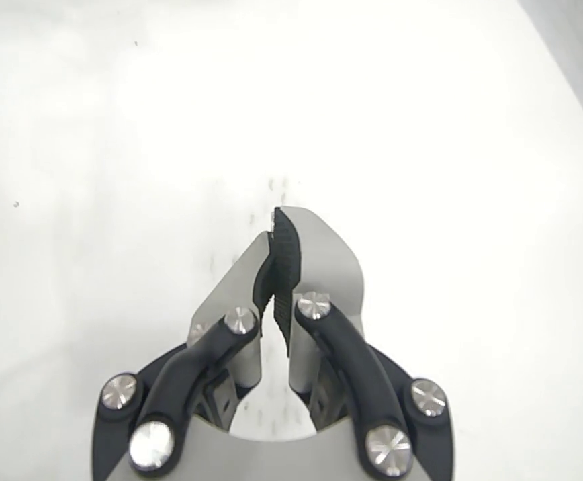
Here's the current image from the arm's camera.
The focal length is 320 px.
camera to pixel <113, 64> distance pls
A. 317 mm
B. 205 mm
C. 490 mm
B. 205 mm
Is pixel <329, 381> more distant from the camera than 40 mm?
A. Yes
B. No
A. Yes
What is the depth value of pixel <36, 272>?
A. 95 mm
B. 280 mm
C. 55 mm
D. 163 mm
D. 163 mm
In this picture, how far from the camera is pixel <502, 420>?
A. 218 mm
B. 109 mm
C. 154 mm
A. 218 mm
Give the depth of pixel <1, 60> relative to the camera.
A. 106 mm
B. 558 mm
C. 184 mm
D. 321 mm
C. 184 mm
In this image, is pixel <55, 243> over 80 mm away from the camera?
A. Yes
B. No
A. Yes
